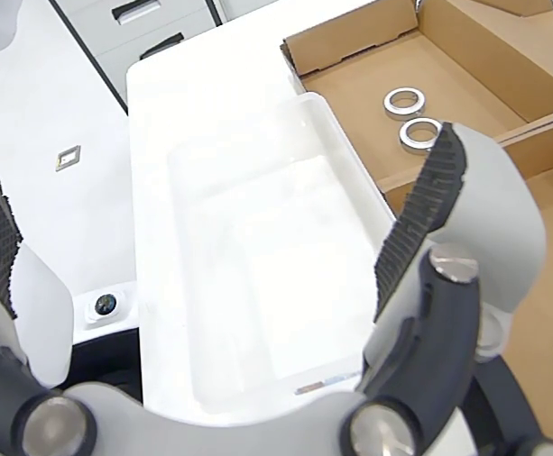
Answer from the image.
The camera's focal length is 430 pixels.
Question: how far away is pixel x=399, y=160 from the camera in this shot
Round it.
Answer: about 53 cm

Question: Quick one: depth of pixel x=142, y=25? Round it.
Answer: about 104 cm

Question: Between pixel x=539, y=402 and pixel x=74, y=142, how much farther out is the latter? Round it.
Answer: about 152 cm

